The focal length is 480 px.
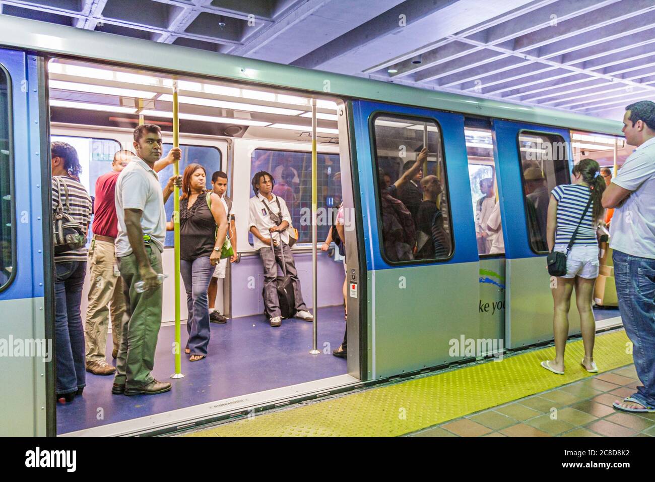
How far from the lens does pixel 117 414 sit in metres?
3.39

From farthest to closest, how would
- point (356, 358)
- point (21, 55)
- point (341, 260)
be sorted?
point (341, 260), point (356, 358), point (21, 55)

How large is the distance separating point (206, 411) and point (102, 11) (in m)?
5.27

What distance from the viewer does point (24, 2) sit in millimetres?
5598

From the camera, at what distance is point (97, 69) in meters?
3.56

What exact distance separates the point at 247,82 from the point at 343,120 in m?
0.85

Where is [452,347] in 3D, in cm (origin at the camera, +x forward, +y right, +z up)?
(439, 116, -98)

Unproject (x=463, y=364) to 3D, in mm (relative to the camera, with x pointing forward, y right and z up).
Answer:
(4484, 1282, -1168)

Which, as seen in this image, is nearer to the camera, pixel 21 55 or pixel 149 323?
pixel 21 55

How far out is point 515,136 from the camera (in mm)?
4961

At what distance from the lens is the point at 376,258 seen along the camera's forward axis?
3.88m

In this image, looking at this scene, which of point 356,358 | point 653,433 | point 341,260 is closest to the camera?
point 653,433

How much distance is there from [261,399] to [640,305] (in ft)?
9.49

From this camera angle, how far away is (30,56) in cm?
271

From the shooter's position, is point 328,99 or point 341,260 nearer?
point 328,99

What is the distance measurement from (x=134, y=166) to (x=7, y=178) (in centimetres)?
107

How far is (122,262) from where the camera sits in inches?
143

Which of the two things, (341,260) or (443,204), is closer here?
(443,204)

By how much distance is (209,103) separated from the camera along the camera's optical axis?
5152mm

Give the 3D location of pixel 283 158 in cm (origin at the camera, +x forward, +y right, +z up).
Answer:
(724, -67, 126)

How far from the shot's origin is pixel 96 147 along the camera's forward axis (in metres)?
5.62

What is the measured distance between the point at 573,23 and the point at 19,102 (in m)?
7.08

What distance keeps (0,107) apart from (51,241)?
781 mm
